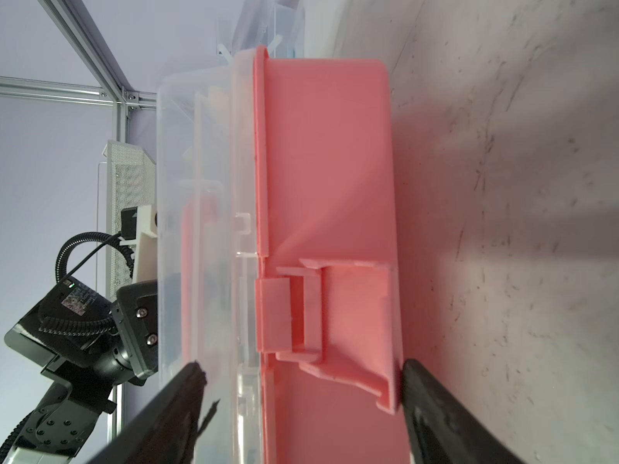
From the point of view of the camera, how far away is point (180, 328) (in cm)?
11.8

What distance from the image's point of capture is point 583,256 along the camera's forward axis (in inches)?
3.87

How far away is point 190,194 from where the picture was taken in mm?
116

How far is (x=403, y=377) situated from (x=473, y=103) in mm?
128

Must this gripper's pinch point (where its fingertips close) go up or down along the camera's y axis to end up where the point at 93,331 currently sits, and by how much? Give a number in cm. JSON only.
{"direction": "down", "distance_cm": 4.1}

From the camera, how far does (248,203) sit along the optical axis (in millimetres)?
103

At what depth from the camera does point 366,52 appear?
234 millimetres

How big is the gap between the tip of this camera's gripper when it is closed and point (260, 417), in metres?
0.02

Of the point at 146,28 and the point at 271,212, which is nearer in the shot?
the point at 271,212

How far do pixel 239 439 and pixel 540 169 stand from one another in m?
0.16

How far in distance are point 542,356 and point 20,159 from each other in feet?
3.21

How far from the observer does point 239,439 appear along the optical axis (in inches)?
3.98

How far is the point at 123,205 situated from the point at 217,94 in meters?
0.61

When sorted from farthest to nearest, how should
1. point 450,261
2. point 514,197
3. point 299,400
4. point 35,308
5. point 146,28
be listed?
point 146,28 → point 35,308 → point 450,261 → point 514,197 → point 299,400

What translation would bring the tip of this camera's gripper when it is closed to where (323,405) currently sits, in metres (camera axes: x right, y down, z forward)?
(0.009, 0.011, 0.002)

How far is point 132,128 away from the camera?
0.68 m

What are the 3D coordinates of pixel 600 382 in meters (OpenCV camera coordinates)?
(0.101, 0.049, 0.095)

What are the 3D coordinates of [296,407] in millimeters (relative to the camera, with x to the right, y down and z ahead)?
(-5, 61, 98)

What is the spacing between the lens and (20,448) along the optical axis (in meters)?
0.25

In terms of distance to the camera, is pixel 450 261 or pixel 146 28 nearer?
pixel 450 261

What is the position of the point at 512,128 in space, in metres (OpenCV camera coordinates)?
(0.090, -0.043, 0.119)

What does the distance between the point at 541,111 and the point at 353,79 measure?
78 mm

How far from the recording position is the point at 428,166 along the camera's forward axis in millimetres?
168

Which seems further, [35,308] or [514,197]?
[35,308]

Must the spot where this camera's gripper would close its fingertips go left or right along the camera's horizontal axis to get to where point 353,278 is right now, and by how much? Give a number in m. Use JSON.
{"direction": "right", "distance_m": 0.019}

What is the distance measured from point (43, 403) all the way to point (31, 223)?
1.928 ft

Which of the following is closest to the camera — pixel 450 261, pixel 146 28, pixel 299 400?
pixel 299 400
